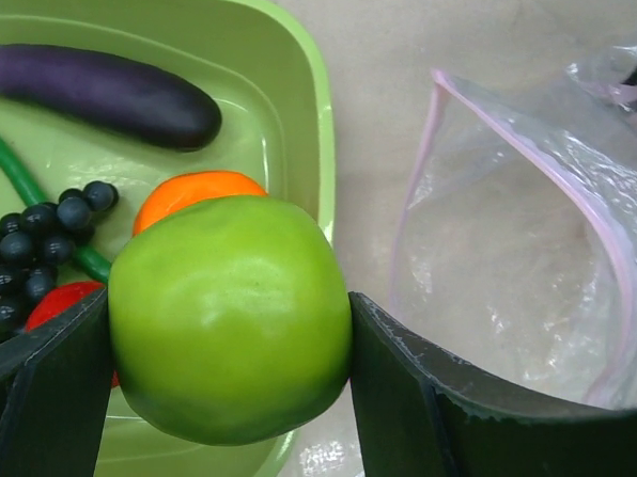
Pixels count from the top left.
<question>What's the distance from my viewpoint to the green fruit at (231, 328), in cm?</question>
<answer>10.9</answer>
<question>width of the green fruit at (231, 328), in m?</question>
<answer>0.063</answer>
